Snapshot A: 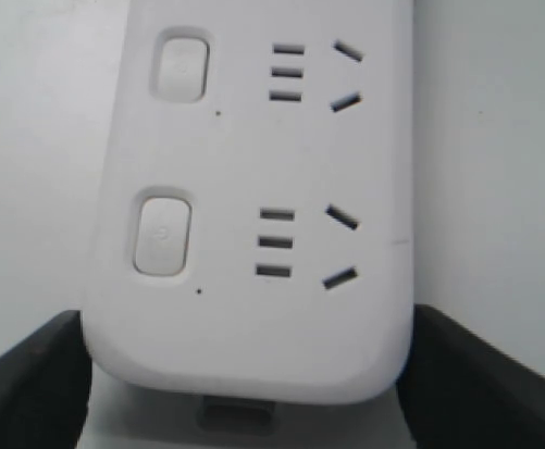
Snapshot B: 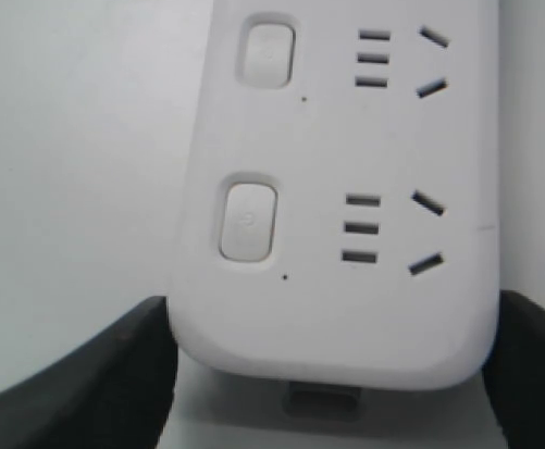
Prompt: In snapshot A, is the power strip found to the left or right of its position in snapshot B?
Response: left

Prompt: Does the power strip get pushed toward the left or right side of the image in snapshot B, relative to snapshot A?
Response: right

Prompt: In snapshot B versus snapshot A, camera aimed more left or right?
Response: left

